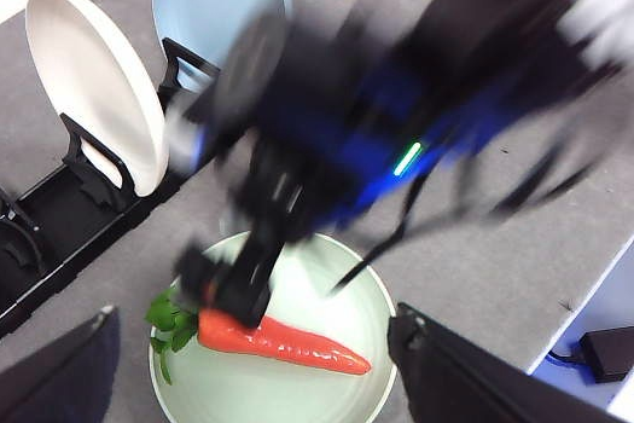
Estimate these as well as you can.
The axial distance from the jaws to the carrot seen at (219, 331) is 26 cm.
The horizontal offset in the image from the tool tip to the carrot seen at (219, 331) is 3 cm to the left.
